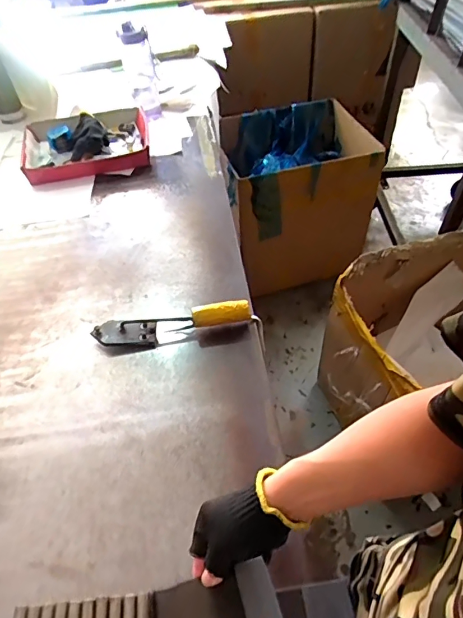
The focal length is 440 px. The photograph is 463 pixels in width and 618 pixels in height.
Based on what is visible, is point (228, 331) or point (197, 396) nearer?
point (197, 396)

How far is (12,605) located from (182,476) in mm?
242

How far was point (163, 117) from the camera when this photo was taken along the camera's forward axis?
129.3 cm

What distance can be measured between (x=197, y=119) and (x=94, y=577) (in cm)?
115.7

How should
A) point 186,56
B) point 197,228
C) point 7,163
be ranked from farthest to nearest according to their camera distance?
point 186,56, point 7,163, point 197,228

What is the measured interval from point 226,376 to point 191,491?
0.189m

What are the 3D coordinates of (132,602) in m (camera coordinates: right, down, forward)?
(-0.116, 0.342, 0.517)

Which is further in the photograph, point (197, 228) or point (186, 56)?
point (186, 56)

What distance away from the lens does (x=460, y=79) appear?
116.3cm

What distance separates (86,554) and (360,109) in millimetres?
2116

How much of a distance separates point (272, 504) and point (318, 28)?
2039mm

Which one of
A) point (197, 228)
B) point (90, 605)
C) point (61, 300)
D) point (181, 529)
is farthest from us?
point (197, 228)

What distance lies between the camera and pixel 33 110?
4.183 ft

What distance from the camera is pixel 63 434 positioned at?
0.663 metres

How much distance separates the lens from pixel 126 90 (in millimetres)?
1364

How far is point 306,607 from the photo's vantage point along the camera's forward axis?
20.01 inches

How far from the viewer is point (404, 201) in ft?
7.462

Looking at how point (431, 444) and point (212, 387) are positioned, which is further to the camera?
point (212, 387)

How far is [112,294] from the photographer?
84.3 centimetres

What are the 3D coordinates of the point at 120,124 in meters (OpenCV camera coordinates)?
(-0.309, -0.514, 1.236)

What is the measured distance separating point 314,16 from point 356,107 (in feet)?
1.421

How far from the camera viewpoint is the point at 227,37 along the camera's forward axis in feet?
5.750

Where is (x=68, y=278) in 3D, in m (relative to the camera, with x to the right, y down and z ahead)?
(-0.322, -0.060, 0.873)
